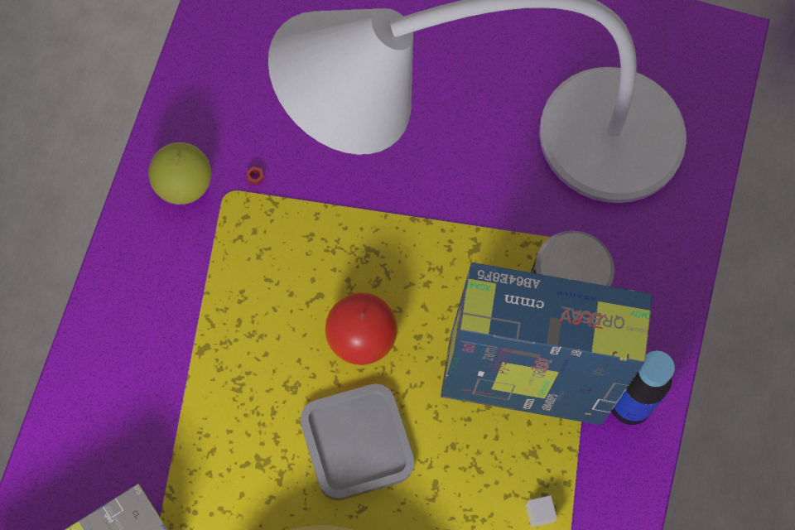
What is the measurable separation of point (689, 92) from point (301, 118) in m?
0.51

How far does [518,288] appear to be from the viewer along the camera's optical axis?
1.32 meters

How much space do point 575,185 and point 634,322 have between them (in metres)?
0.29

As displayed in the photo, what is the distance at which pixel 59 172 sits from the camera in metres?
2.40

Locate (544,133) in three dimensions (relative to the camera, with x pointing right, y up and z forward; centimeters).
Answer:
(15.1, 13.5, 159.2)

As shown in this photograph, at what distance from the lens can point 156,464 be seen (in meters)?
1.46

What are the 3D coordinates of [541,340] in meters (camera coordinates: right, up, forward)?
(0.121, -0.064, 1.309)

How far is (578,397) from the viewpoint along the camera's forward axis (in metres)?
1.43

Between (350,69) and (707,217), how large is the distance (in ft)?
1.55

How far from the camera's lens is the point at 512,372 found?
54.77 inches

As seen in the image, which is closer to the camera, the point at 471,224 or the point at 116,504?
the point at 116,504

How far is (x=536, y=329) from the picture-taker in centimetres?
131.2

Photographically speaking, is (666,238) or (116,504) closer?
(116,504)

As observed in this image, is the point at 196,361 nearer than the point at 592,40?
Yes

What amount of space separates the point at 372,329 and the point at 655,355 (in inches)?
10.37

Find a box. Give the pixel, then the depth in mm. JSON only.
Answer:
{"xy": [545, 344], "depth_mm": 1308}

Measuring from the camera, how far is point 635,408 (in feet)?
4.77

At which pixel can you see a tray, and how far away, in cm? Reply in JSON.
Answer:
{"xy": [357, 441], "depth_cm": 147.7}

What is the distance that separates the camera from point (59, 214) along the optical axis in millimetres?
2378
